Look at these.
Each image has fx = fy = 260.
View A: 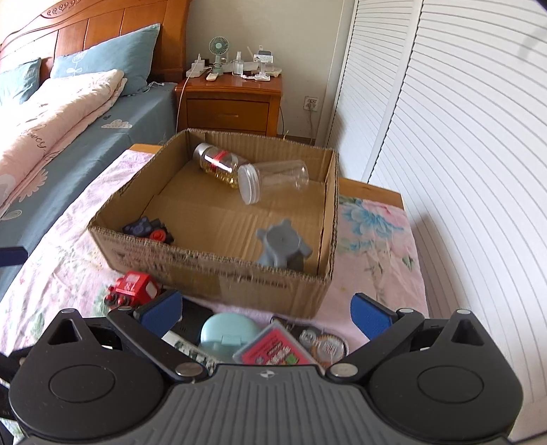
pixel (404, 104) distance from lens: 58.9 centimetres
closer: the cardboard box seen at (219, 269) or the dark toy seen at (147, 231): the cardboard box
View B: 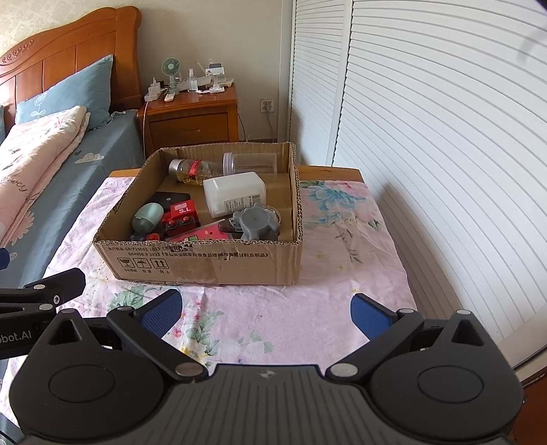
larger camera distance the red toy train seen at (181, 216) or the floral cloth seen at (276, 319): the red toy train
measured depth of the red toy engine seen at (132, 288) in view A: 23.1 centimetres
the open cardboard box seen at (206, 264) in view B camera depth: 28.4 centimetres
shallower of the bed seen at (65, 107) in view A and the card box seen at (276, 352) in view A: the card box
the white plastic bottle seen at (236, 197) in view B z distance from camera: 36.0 centimetres
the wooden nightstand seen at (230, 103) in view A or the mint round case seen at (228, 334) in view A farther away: the wooden nightstand
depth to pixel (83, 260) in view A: 28.0 centimetres
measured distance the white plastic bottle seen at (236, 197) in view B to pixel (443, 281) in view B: 39.5 centimetres
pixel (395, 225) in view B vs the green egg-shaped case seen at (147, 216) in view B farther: pixel (395, 225) in view B
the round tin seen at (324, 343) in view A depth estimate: 23.7 centimetres
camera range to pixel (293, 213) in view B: 38.0 centimetres
